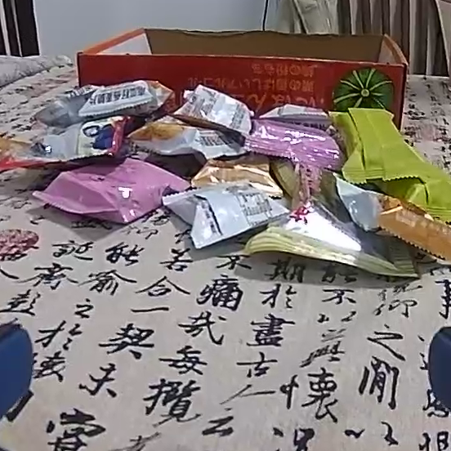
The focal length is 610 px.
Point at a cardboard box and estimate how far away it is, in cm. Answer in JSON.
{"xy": [260, 68], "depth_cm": 55.6}
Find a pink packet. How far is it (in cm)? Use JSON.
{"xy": [128, 189], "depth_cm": 38.0}
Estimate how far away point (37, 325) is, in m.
0.27
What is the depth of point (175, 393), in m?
0.23
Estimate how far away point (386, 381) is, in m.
0.23
